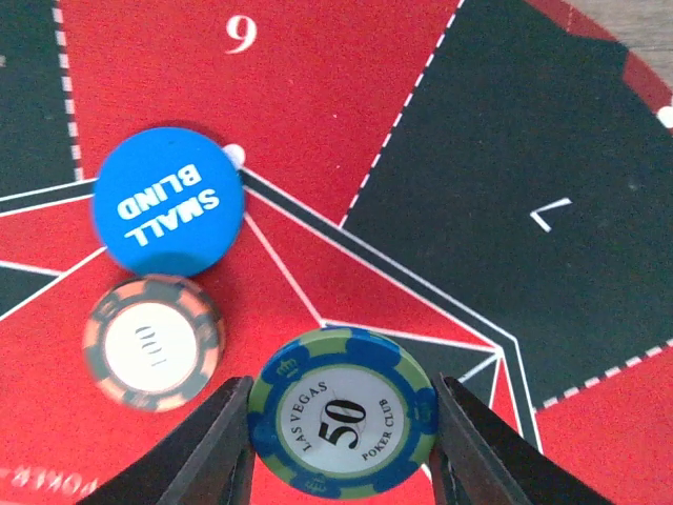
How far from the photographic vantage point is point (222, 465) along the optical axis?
0.072 metres

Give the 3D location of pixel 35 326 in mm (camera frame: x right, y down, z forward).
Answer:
(-98, 24, 132)

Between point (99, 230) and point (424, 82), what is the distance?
11.5 centimetres

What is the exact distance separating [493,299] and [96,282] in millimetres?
130

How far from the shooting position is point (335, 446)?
86 millimetres

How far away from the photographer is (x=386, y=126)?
0.134 meters

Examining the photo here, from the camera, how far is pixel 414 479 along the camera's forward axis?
0.436ft

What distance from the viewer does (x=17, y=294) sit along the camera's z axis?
0.132 m

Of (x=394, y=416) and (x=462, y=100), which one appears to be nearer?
(x=394, y=416)

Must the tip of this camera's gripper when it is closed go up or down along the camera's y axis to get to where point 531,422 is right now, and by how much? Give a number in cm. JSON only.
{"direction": "down", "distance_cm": 2.1}

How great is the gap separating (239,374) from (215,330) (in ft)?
0.067

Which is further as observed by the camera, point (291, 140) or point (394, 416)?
point (291, 140)

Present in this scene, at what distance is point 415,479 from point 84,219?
13.7 centimetres

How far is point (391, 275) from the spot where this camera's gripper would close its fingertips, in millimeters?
50

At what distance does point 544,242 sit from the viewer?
0.134 meters

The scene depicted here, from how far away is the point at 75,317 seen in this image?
13.2 centimetres

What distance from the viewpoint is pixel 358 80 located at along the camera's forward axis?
0.134 meters

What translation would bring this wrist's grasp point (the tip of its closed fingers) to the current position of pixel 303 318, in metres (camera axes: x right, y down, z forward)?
(-0.012, -0.013, 0.038)

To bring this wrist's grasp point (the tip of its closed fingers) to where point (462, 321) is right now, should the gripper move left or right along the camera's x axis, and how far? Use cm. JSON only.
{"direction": "right", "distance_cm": 4.0}

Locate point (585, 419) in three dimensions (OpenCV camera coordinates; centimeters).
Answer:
(8.3, 5.5, 13.4)

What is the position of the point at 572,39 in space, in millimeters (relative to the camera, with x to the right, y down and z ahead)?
(79, -71, 135)

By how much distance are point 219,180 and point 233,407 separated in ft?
0.248

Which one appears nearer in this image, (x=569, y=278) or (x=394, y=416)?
(x=394, y=416)

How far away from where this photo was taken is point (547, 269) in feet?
0.440

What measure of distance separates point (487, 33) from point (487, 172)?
46 millimetres
